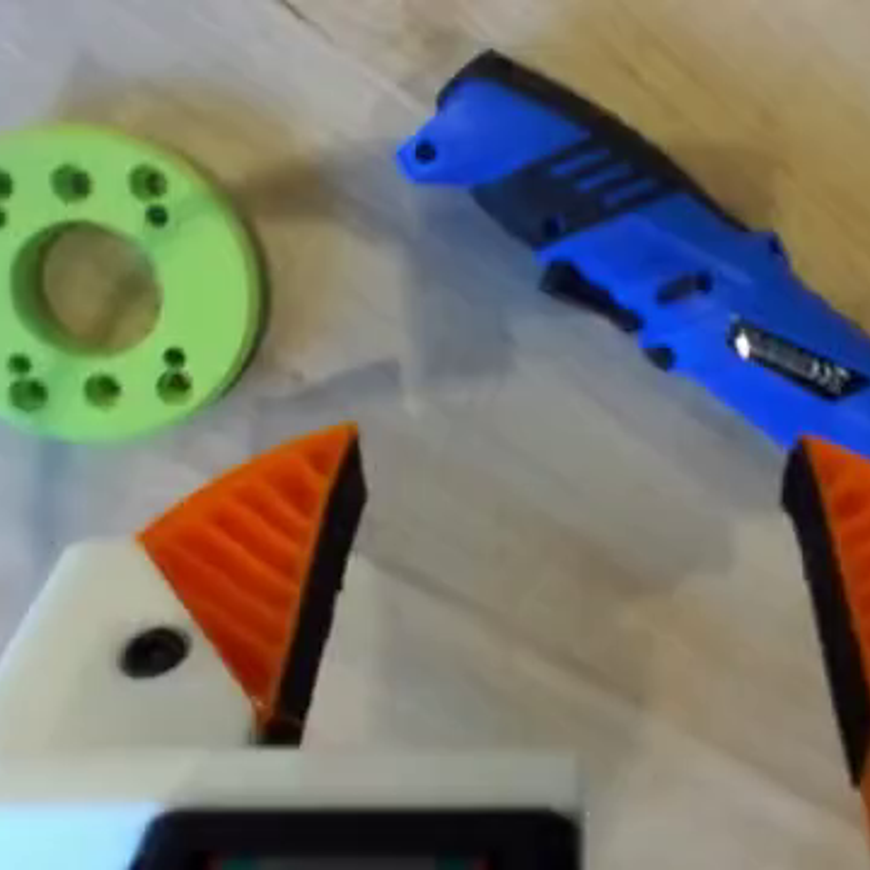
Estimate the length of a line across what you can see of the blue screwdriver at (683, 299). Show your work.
True size ≈ 4.7 cm
Opposite edges: (645, 350), (739, 224)
Apparent size = √((739 - 645)² + (350 - 224)²) = 157 px
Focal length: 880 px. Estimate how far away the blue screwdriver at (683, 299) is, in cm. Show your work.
Depth = focal length × true size / apparent size = 880 × 4.7 / 157 = 26.3 cm
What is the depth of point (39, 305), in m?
0.25
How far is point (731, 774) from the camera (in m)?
0.36
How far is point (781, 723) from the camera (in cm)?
35.8
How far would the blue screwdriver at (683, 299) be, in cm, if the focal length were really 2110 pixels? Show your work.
Depth = focal length × true size / apparent size = 2110 × 4.7 / 157 = 63.2 cm
